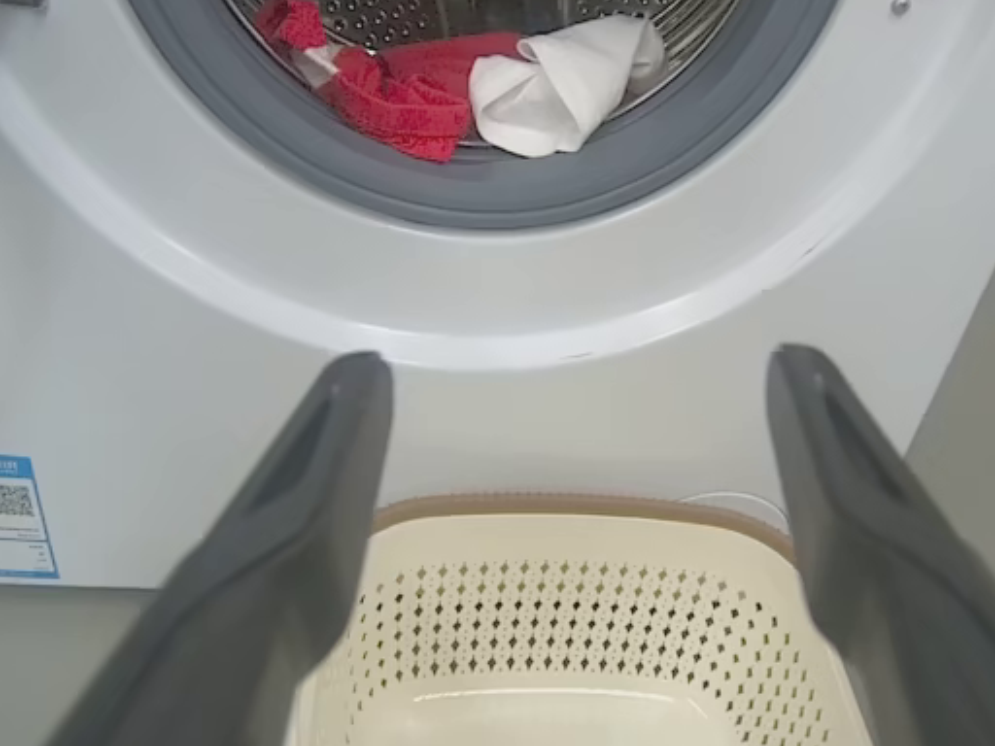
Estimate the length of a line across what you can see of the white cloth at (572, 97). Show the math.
Real size ≈ 6.5 cm
Opposite edges: (555, 32), (584, 140)
Size in pixels = sqrt((584 - 555)^2 + (140 - 32)^2) = 112 px
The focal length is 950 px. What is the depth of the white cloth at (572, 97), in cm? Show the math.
Depth = focal length * real size / size in pixels = 950 * 6.5 / 112 = 55.1 cm
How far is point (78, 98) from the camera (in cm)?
45.1
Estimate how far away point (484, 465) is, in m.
0.59
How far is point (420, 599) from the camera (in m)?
0.59
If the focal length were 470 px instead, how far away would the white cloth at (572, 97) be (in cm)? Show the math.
Depth = focal length * real size / size in pixels = 470 * 6.5 / 112 = 27.3 cm
